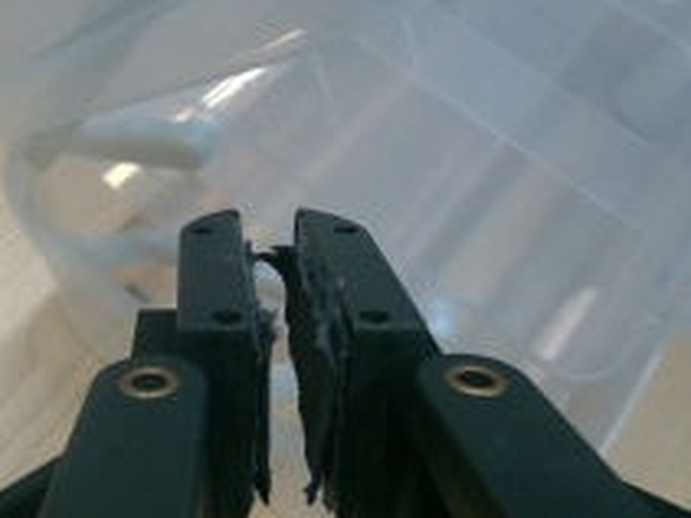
**If I drew a straight line from the box wall at 541,136 to the point at 99,345, how long would it be (centimeters)? Leave out the unit.**
25.1

**If I drew a straight line from the point at 561,116 to the point at 165,470, how long would it be (centimeters)? Leave out the unit.**
37.6

**If I drew a straight line from the point at 597,47 to the point at 312,152, how long would it be (centimeters)? Leave out the unit.**
18.2

**If I drew a straight line from the point at 610,54 to the point at 322,185, how long would it be (centimeters)? Leave out the unit.**
19.2

**The point at 322,185 — depth (centimeters)? Leave out the unit.**
34.7

**If I'm looking through this camera, how far away is the box wall at 541,136 (centimeters)? Leave out the unit.**
39.4

